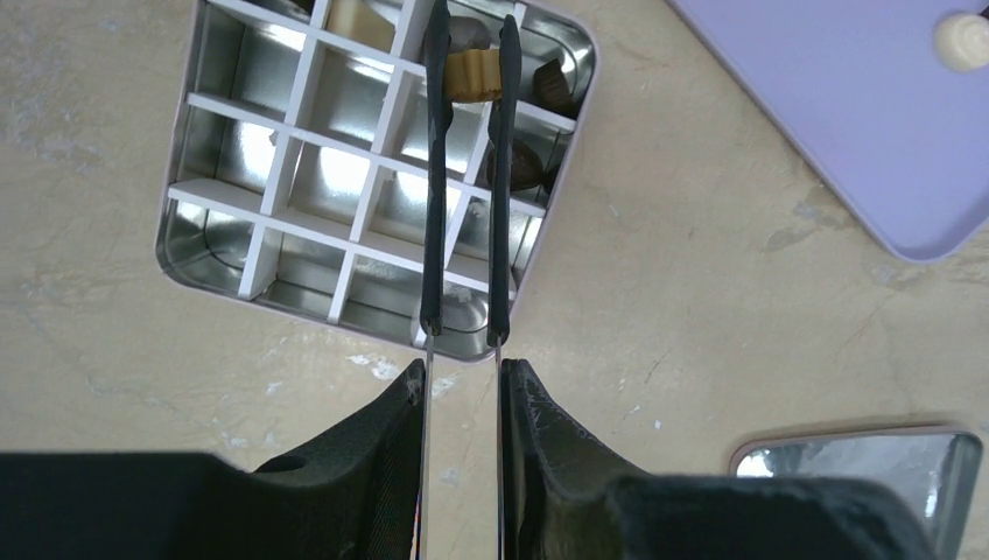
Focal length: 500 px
**Would you say the purple tray at pixel (881, 116) is less than 0.17 meters from the gripper's fingertips? Answer in JSON.**
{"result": false}

